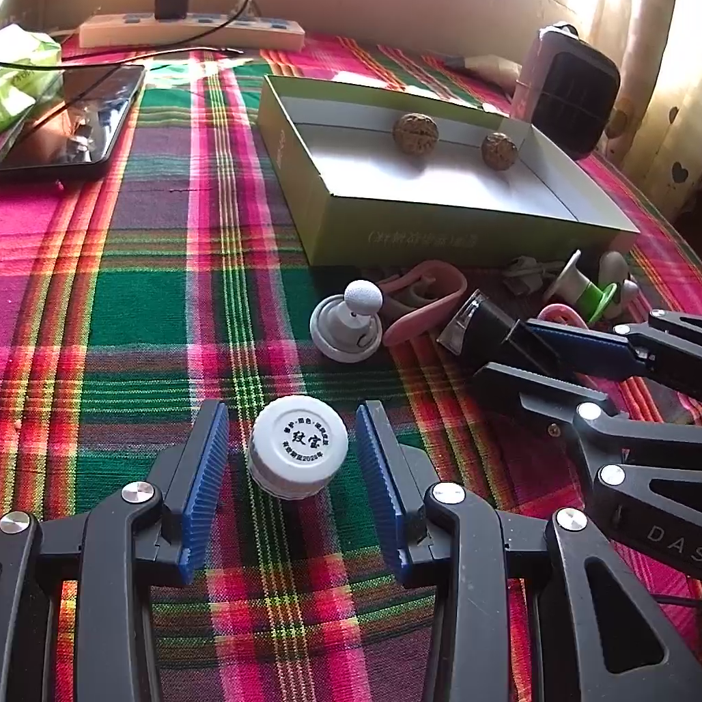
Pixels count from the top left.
Width across the small white capped bottle at 299,443, please. Give it in inches.
=> 1.0 inches.
